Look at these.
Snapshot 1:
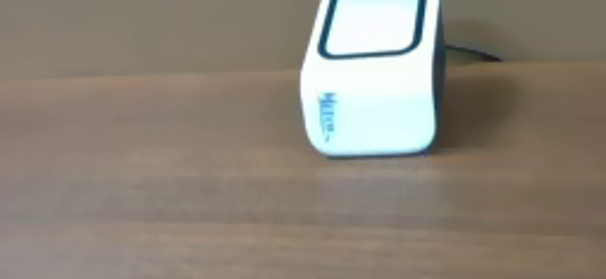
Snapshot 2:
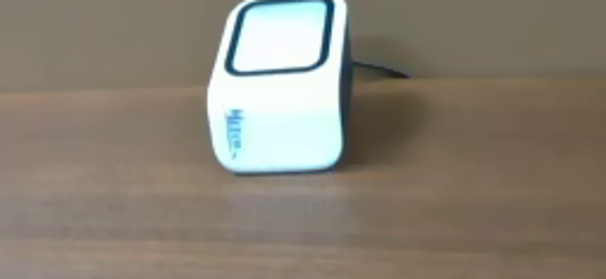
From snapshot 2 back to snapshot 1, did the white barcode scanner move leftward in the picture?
No.
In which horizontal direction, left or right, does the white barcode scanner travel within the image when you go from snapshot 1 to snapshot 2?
Left.
